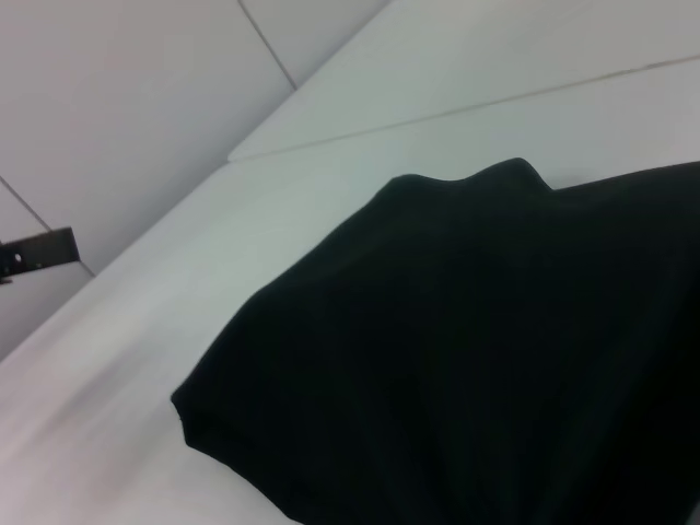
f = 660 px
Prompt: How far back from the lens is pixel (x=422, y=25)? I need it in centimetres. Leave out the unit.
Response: 86.6

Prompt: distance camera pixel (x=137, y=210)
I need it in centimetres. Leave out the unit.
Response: 88.4

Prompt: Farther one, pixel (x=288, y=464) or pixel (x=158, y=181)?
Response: pixel (x=158, y=181)

